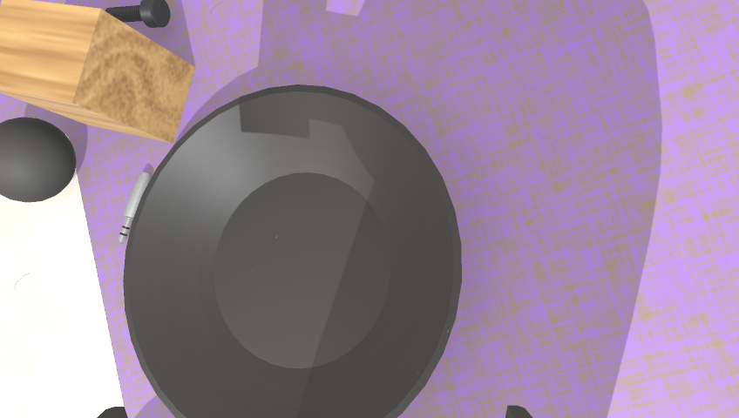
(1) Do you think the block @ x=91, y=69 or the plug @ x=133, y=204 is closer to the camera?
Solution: block
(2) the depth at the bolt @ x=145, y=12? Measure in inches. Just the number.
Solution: 11.8
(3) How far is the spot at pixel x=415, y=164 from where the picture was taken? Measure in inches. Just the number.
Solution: 9.1
